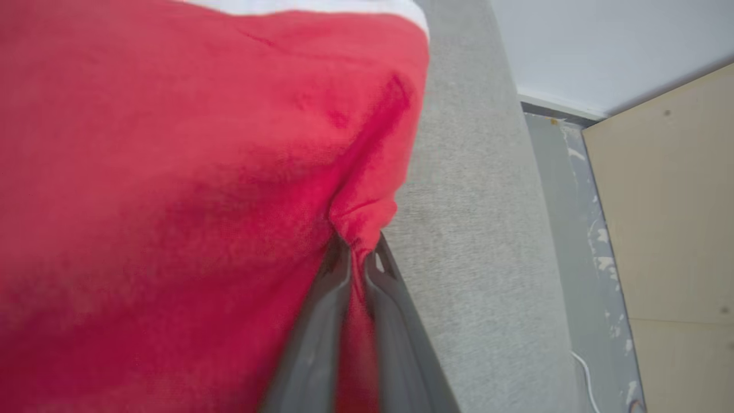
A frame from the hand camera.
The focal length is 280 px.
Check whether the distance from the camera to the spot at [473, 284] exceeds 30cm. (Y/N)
N
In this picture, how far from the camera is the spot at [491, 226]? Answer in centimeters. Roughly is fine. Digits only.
18
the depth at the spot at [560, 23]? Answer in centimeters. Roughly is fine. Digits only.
44
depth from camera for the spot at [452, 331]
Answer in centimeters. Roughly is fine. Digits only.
15
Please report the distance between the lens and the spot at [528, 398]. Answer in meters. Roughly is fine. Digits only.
0.17
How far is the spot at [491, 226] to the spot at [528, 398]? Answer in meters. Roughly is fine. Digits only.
0.11
